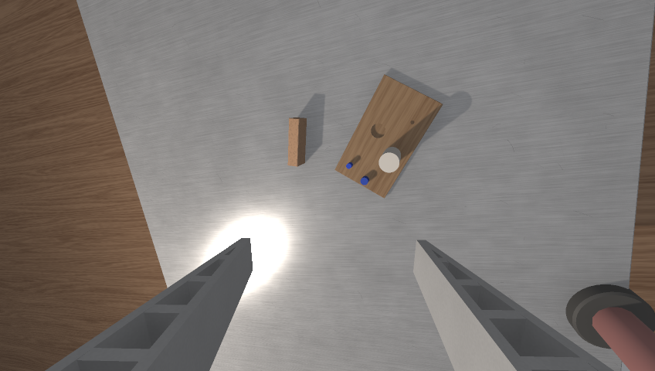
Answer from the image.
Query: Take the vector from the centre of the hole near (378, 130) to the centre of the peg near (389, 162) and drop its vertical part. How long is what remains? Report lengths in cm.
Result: 4
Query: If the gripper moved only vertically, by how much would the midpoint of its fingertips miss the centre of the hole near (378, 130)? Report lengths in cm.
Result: 4
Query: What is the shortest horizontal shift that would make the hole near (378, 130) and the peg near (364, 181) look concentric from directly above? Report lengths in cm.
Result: 8
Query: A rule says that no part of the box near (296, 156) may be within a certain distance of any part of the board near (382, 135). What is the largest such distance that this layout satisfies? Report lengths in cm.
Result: 5
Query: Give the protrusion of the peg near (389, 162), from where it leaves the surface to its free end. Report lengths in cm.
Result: 6
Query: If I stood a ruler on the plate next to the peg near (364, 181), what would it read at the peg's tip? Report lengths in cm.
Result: 1
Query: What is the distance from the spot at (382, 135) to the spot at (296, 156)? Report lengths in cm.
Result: 13
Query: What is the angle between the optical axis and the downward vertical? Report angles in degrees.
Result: 22
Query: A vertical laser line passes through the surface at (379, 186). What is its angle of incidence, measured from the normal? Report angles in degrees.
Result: 0
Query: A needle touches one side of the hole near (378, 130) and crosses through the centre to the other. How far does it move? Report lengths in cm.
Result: 2
